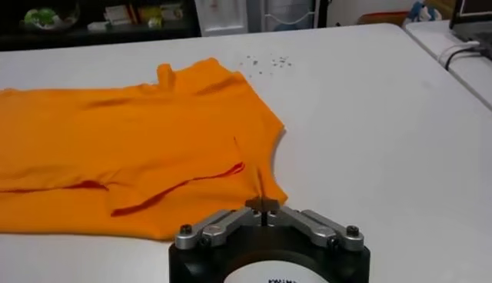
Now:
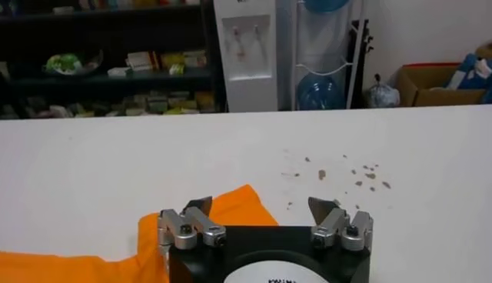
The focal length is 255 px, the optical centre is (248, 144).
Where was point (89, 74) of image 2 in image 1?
[69, 29]
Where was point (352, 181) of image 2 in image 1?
[271, 64]
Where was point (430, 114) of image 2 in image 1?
[331, 31]
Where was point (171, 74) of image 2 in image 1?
[150, 26]
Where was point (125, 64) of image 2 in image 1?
[104, 19]
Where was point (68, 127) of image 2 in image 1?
[84, 51]
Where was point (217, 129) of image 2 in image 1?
[192, 46]
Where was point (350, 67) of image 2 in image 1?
[313, 15]
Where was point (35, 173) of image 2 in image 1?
[74, 75]
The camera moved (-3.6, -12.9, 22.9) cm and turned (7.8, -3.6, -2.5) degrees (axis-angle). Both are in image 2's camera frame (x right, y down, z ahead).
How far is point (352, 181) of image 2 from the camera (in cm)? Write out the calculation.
Match in image 1: (271, 64)
Lens distortion: small
Without the rotation = (271, 64) rotated by (-7.8, 3.6, 2.5) degrees = (289, 102)
Shift in y = 102 - 181 = -79 px
Pixels from centre = 102 - 144 = -42 px
Depth = (focal length * move down - pixels from centre * move ahead) / shift = (255 * (-12.9) - (-42) * 22.9) / (-79) = (-3289.5 - (-961.8)) / (-79) = -2327.7 / (-79) = 29.5 cm
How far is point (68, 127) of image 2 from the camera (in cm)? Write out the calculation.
Match in image 1: (84, 51)
Lens distortion: small
Without the rotation = (84, 51) rotated by (-7.8, 3.6, 2.5) degrees = (115, 85)
Shift in x = 115 - 68 = 47 px
Pixels from centre = 115 - 248 = -133 px
Depth = (focal length * move right - pixels from centre * move ahead) / shift = (255 * (-3.6) - (-133) * 22.9) / 47 = (-918 - (-3045.7)) / 47 = 2127.7 / 47 = 45.3 cm
